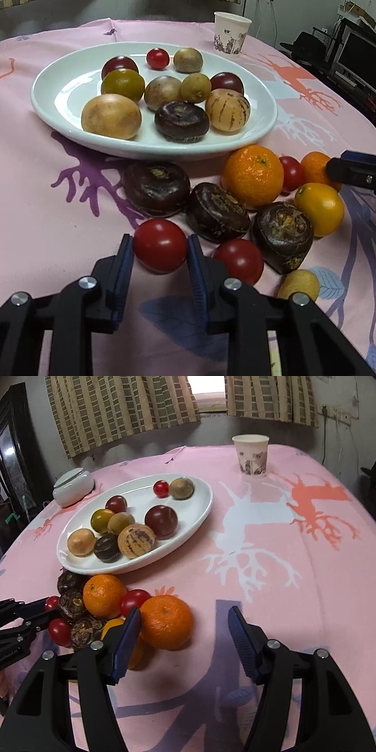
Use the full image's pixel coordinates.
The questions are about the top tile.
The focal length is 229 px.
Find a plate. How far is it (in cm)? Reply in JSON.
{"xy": [55, 95], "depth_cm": 20.7}
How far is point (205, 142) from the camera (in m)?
0.187
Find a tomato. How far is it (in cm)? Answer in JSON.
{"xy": [160, 250], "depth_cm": 11.0}
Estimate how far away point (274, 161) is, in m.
0.143
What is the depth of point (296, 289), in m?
0.102
